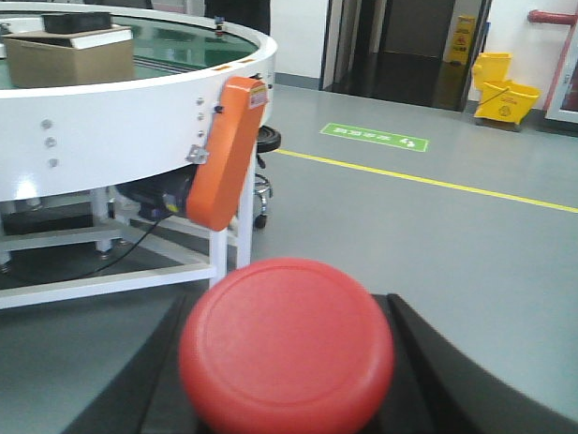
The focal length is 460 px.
The estimated depth of the cardboard box at (67, 52) from the camera is 1.02 meters.
The estimated depth of the surface at (180, 414) from the camera is 0.08 meters.
The distance between the lens and the red button at (288, 361) is 0.08 meters.
Between the surface at (526, 179) and the surface at (212, 195), the nearer to the camera turns out to be the surface at (212, 195).
Of the surface at (407, 264) and the surface at (283, 174), the one nearer the lens is the surface at (407, 264).
In this photo, of the surface at (519, 158) and the surface at (32, 71), the more distant one is the surface at (519, 158).
A straight line from the cardboard box at (67, 52) to the surface at (32, 71) would be 0.12 meters long.
